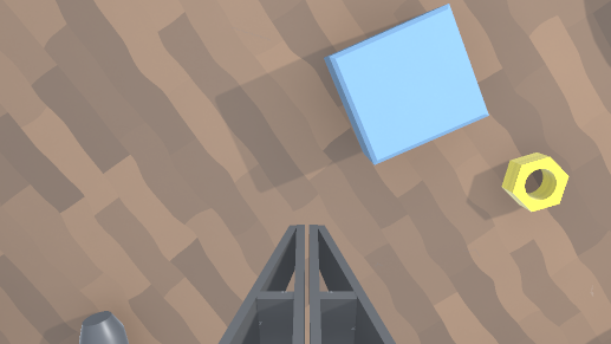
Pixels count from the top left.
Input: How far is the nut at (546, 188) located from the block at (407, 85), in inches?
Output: 3.1 inches
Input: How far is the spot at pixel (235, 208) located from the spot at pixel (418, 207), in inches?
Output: 2.9 inches
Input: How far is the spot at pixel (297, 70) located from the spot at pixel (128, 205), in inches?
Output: 3.3 inches
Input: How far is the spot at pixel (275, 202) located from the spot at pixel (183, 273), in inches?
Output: 1.9 inches
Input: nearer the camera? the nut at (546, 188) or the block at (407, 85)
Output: the block
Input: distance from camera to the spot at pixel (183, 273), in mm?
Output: 200 millimeters
